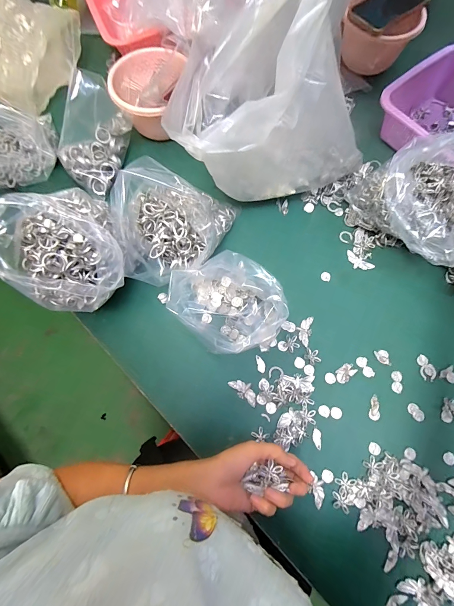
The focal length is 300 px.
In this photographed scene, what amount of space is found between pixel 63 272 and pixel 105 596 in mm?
313

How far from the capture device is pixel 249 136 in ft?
1.023

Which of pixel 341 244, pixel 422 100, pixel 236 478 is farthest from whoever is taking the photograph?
pixel 422 100

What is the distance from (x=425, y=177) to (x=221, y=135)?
0.328m

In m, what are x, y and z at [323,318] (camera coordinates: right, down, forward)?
(0.151, 0.025, 0.462)

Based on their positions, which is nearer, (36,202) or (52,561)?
(52,561)

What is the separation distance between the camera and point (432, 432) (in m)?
0.412

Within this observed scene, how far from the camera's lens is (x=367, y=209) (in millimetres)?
472

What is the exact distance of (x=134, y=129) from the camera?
54.2 cm

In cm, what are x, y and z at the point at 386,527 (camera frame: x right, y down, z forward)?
(20.0, 28.1, 37.2)

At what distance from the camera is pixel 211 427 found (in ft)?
1.339

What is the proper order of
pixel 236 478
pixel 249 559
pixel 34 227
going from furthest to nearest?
pixel 34 227 > pixel 236 478 > pixel 249 559

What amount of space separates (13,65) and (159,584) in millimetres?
802

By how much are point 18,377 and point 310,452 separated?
110.6cm

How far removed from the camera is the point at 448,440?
410 mm

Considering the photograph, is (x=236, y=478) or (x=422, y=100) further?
(x=422, y=100)

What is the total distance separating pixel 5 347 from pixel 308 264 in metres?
1.164

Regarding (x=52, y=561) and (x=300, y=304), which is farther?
(x=300, y=304)

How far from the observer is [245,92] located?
14.66 inches

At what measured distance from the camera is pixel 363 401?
424 mm

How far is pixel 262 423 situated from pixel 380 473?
16.4 centimetres

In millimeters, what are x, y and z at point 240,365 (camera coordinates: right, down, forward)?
(20, 92, 435)

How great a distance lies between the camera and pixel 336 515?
37.7cm
